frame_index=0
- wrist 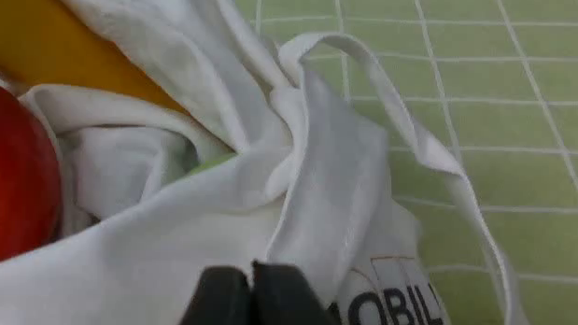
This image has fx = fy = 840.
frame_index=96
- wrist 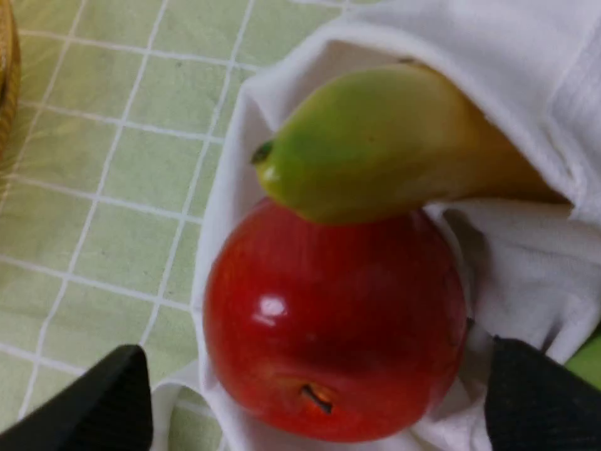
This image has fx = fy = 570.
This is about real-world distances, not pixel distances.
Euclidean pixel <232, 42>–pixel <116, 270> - 0.123 metres
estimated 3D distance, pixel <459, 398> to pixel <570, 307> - 0.048 metres
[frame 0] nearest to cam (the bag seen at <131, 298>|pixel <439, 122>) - the bag seen at <131, 298>
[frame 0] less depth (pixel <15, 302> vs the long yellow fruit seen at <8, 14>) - pixel <15, 302>
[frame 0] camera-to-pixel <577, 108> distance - 0.416 metres
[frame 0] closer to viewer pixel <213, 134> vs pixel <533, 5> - pixel <213, 134>
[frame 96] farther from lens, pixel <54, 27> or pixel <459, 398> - pixel <54, 27>
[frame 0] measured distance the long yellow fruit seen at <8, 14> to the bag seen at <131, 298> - 0.116 metres
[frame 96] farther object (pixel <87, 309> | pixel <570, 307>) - pixel <87, 309>
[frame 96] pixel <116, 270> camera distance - 0.258 metres
